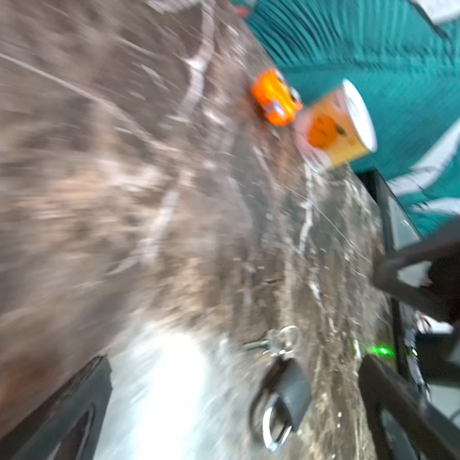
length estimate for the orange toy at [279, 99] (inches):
1.9
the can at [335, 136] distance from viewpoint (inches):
10.6
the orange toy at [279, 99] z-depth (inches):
9.6
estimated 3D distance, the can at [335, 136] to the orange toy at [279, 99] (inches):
2.9
